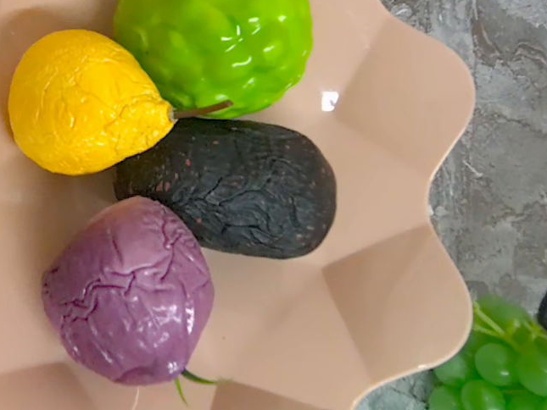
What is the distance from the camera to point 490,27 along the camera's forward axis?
0.413 metres

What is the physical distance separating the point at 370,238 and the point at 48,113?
0.520 ft

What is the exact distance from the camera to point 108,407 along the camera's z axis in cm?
20.8

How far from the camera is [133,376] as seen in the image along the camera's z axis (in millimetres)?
191

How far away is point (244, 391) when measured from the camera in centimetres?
24.7

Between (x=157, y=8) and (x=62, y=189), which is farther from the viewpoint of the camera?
(x=62, y=189)

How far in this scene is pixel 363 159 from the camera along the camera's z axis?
0.289m

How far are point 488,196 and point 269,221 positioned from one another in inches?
8.33

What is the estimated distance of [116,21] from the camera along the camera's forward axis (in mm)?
211

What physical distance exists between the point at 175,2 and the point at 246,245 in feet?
0.301

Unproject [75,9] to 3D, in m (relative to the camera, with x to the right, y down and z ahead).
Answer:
(-0.082, -0.076, 0.223)

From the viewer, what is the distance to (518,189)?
0.416 metres

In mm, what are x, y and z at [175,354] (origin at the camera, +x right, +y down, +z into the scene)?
(-33, 45, 190)

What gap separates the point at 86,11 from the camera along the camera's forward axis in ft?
0.745

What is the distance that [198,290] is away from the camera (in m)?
0.194

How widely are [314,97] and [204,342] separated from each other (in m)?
0.119

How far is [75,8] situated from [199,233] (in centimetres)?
10.1

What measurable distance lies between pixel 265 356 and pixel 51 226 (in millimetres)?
103

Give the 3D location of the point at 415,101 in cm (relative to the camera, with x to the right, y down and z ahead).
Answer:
(5.9, -4.5, 28.4)
